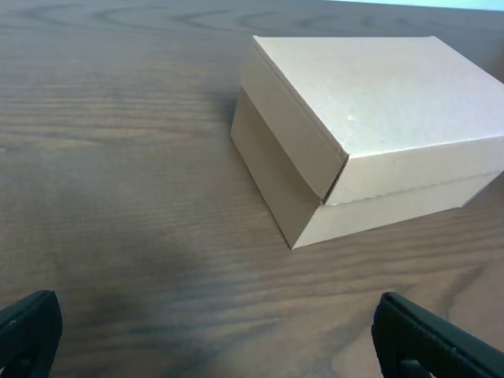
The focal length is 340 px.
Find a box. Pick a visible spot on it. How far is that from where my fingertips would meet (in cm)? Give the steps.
Where the fingertips would meet: pixel (211, 310), depth ≈ 9.5 cm
Box: pixel (378, 130), depth ≈ 20.0 cm
Ahead = object depth - fingertip depth = 20.0 - 9.5 = 10.5 cm
Right of the fingertips ≈ 9.8 cm
Down from the fingertips ≈ -6.8 cm
Total distance = sqrt(ahead^2 + right^2 + down^2) = sqrt(10.5^2 + 9.8^2 + (-6.8)^2) = 15.9 cm
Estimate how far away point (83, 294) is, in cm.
21.3
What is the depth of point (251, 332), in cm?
21.5
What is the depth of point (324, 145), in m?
0.197
